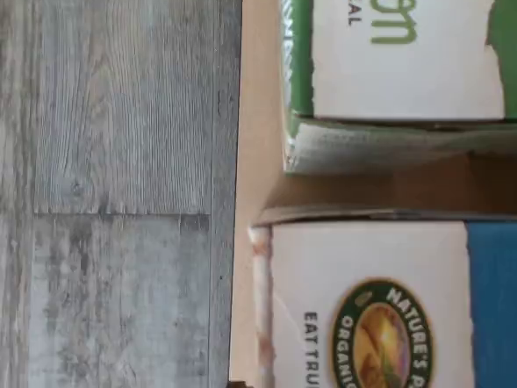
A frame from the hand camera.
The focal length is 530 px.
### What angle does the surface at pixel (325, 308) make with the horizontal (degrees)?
4

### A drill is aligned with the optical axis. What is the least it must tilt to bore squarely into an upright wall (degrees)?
86

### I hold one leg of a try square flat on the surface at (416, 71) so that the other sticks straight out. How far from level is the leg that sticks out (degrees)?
87

